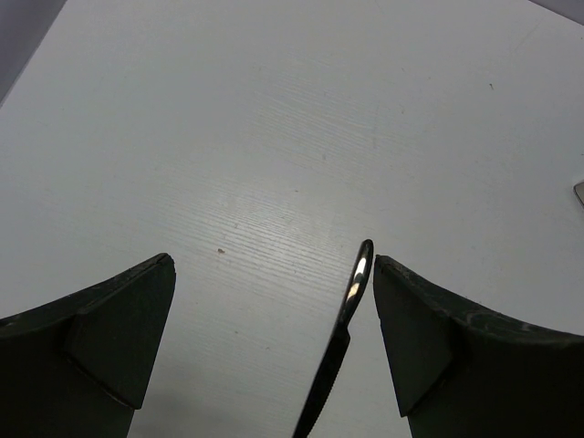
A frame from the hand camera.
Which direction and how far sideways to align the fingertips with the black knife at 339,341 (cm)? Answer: 6 cm right.
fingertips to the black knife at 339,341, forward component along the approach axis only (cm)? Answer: Around 5 cm.
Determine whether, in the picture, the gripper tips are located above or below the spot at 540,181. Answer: Below.
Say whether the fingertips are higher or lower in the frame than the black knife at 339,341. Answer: Higher.
